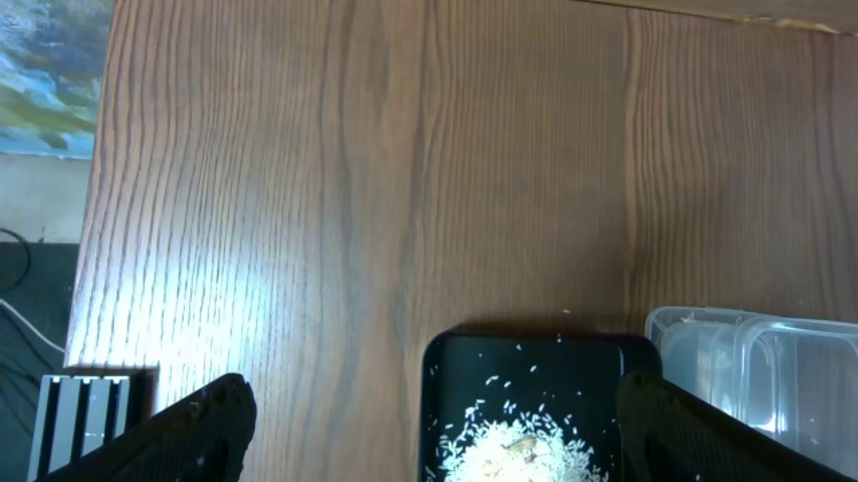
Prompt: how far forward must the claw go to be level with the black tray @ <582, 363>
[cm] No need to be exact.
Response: Around 22 centimeters to go.

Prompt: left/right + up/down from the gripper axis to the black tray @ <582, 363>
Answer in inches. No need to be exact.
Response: Go 5 inches right and 7 inches down.

